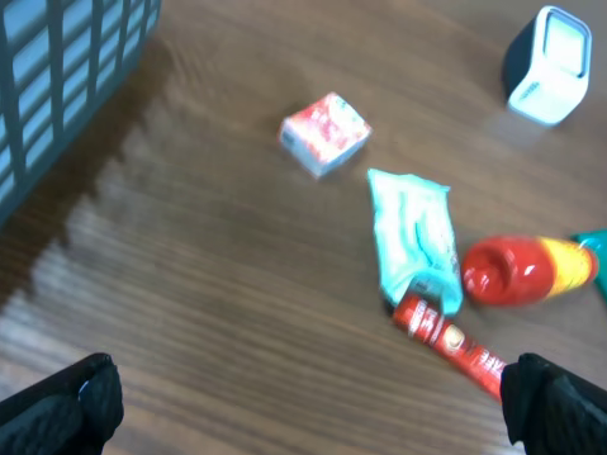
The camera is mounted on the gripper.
If I wanted my jaws lined up with the packet located at (420, 266), how far would I slide sideways? Roughly is fine. -> Right: 0.08 m.
How much distance separates the camera from the packet located at (420, 266)? Roughly is fine. -> 0.31 m.
